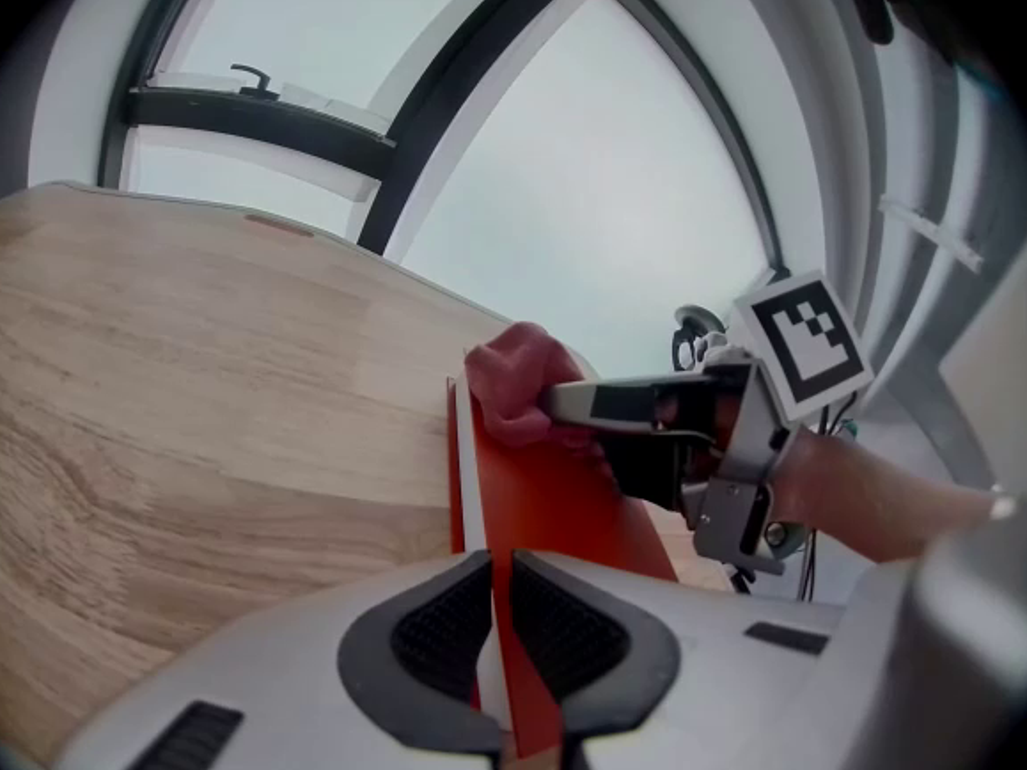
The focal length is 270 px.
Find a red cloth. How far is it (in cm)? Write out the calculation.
Location: (511, 368)
Opposite edges: (516, 323), (535, 443)
Size in the image = √((535 − 516)² + (443 − 323)²) = 121 px
True size ≈ 8.3 cm
Depth = focal length × true size / size in the image = 270 × 8.3 / 121 = 18.5 cm
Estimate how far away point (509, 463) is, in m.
0.160
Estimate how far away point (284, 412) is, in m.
0.131
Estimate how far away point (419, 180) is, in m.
0.583
